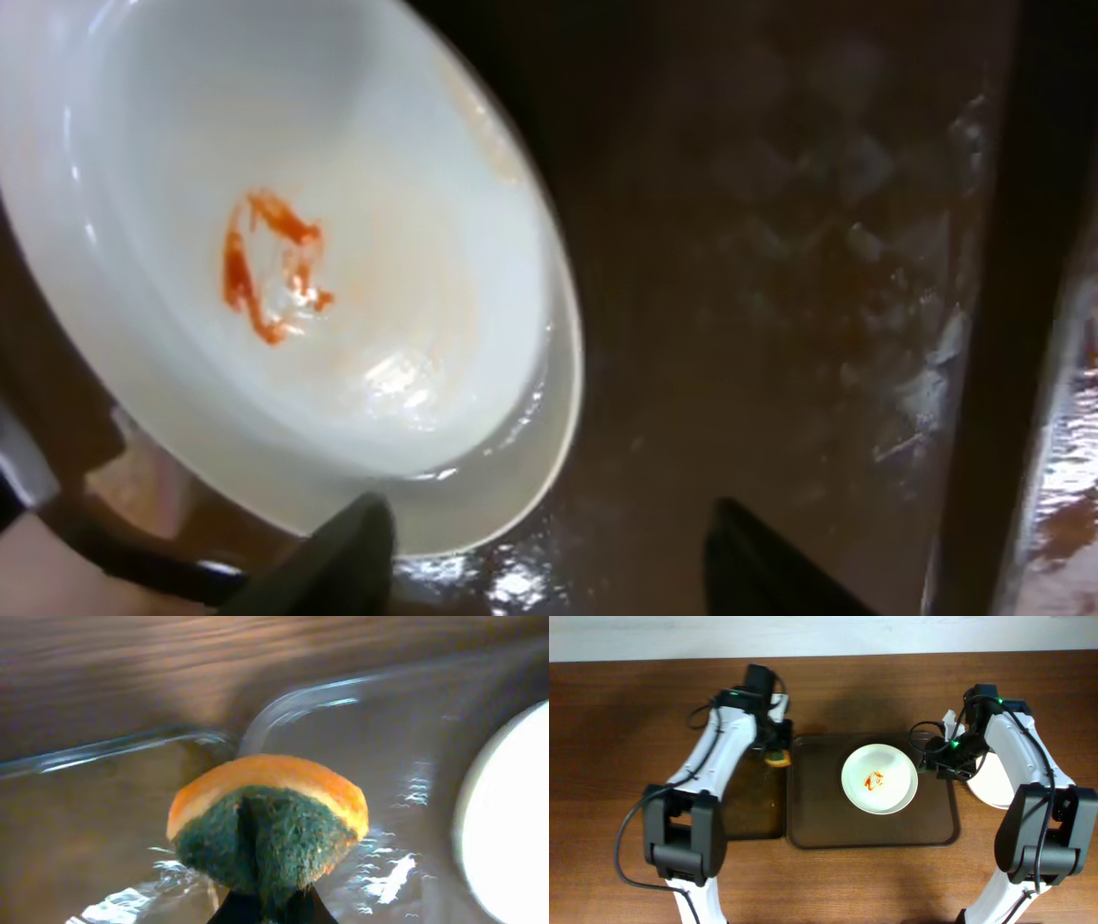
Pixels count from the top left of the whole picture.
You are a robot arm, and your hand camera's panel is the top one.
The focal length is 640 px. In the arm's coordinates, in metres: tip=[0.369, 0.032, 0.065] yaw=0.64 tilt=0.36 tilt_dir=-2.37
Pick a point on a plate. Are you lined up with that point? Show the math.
Plate: at (277, 201)
Going straight down, the gripper lands at: (650, 312)
Error right in the picture ≈ -0.105 m
Error up in the picture ≈ 0.017 m
Picture right, in the arm's axes = (cos(yaw), sin(yaw)) = (cos(0.64), sin(0.64)) = (0.802, 0.597)
Picture up, in the arm's axes = (-sin(yaw), cos(yaw)) = (-0.597, 0.802)
Move = error right × picture right + error up × picture up = -0.105 × (0.802, 0.597) + 0.017 × (-0.597, 0.802) = (-0.094, -0.049) m
New position = tip + move = (0.369, 0.032) + (-0.094, -0.049) = (0.275, -0.017) m
Length of the move = √((-0.094)² + (-0.049)²) = 0.106 m
Lined up (within 0.02 m)? 0.106 ≥ 0.02, so no
